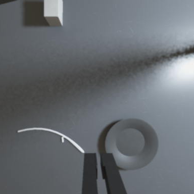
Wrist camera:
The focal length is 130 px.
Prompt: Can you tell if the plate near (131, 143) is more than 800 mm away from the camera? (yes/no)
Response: No

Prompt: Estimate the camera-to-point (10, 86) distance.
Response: 347 mm

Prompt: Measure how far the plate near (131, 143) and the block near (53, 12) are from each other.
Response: 396 mm

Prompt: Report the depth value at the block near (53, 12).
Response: 296 mm

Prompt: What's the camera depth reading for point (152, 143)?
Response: 371 mm

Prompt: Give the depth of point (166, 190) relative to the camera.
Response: 398 mm

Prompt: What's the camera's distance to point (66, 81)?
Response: 356 mm

